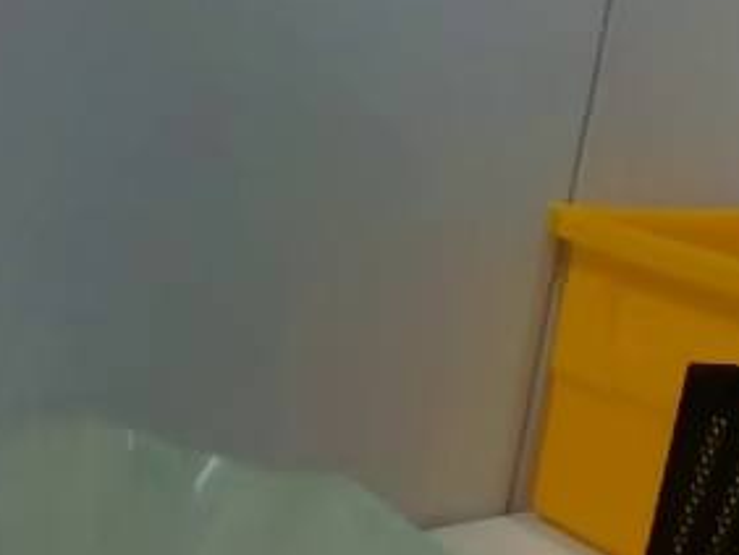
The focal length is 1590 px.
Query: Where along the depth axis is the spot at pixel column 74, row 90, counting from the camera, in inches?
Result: approximately 17 in
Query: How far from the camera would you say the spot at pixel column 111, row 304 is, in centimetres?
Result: approximately 46 cm
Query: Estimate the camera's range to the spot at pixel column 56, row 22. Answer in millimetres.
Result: approximately 420 mm
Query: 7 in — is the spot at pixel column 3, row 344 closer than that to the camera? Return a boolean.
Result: false
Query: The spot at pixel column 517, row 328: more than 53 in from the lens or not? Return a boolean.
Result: false
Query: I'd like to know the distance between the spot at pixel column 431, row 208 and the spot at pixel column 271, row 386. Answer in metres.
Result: approximately 0.08 m
